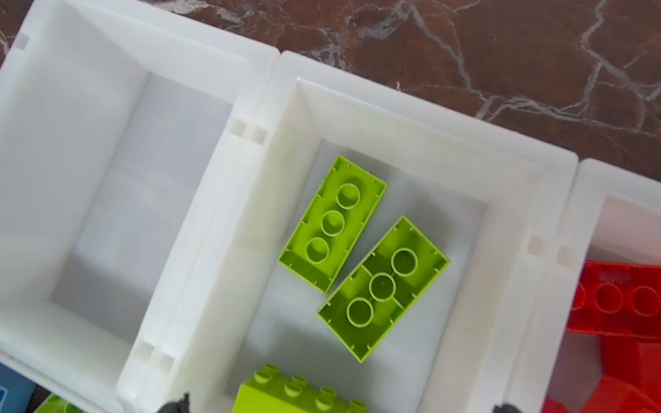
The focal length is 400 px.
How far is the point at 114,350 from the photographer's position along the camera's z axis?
222mm

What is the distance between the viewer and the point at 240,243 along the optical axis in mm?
166

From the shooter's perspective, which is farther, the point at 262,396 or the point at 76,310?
the point at 76,310

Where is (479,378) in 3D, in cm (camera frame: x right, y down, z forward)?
(5.1, 5.5, 14.0)

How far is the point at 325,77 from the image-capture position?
159mm

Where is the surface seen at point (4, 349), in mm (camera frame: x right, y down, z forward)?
(-164, 67, 206)

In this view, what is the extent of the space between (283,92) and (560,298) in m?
0.124

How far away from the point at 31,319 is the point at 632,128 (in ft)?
1.114

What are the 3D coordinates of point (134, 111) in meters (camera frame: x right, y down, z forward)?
(-0.124, -0.057, 0.254)

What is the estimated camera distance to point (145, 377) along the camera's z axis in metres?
0.154

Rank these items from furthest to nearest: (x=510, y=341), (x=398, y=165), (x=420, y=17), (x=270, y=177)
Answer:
(x=420, y=17), (x=398, y=165), (x=270, y=177), (x=510, y=341)

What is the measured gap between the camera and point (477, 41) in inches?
9.25

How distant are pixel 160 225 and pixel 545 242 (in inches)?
8.05

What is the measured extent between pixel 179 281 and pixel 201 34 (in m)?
0.097

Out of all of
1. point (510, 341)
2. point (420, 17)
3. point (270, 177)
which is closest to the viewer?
point (510, 341)

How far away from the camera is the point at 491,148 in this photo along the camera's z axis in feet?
0.485

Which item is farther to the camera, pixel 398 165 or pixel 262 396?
pixel 398 165

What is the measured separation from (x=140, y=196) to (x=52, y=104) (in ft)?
0.219

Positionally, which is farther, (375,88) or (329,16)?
(329,16)

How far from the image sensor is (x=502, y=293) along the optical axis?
144 mm

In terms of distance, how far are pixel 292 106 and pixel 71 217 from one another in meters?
0.161

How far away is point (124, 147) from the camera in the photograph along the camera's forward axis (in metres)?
0.253

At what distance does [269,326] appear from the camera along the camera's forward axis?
227mm
